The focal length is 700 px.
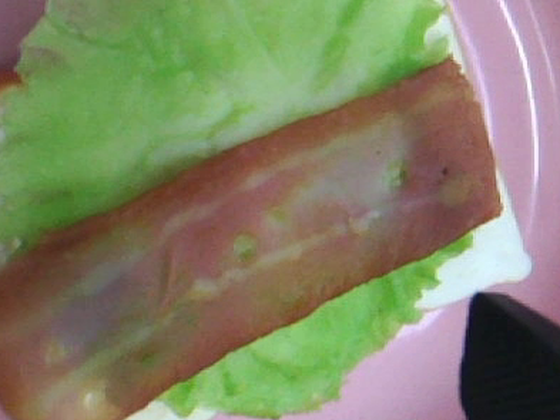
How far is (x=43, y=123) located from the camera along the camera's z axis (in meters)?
0.138

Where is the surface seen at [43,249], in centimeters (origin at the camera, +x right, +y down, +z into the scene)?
(-4.8, 0.8, 14.0)

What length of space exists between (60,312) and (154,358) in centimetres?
2.1

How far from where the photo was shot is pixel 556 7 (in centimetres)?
19.1

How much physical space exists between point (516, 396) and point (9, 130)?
102 mm

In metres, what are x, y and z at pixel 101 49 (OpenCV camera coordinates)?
(-0.036, -0.033, 0.140)

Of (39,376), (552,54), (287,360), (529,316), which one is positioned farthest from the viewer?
(552,54)

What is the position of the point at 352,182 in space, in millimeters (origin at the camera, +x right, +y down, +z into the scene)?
(16, -6, 154)

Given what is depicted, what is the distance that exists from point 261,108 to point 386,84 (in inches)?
1.23

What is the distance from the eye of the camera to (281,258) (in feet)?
0.487

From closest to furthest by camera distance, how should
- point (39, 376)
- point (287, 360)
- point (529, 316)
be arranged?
point (529, 316)
point (39, 376)
point (287, 360)

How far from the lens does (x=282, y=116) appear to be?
158 mm

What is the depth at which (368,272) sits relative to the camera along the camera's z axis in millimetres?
159

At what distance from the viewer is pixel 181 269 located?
0.143m

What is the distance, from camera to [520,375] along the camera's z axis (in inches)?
4.27

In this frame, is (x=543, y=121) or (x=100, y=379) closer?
(x=100, y=379)

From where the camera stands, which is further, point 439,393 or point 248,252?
point 439,393

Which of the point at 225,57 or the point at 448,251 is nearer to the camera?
the point at 225,57

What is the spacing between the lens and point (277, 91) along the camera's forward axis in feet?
0.513

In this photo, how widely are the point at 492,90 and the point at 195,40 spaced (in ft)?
0.306

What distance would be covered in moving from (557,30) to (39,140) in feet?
0.453

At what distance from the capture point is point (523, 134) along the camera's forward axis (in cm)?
20.7

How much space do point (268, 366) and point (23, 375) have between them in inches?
2.27
